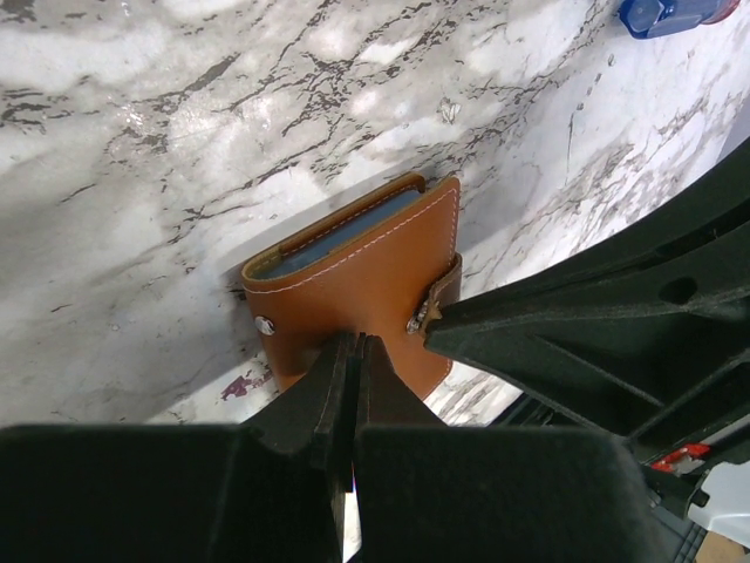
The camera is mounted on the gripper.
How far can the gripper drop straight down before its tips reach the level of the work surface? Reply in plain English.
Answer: The drop is 0.8 inches.
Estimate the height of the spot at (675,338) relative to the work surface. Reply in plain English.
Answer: Its height is 3.5 inches.
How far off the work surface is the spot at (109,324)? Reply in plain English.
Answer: It's 0.0 inches up.
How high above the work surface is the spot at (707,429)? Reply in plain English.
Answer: It's 4.3 inches up.
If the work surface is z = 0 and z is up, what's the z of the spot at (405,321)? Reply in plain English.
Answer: Its height is 0.6 inches.
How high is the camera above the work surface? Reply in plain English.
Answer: It's 3.9 inches up.
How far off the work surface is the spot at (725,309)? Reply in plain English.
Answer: It's 3.8 inches up.
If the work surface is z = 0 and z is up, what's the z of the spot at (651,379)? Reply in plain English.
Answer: Its height is 3.5 inches.
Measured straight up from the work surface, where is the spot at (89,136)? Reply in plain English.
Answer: Its height is 0.0 inches.
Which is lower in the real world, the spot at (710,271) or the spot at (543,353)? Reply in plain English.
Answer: The spot at (543,353) is lower.
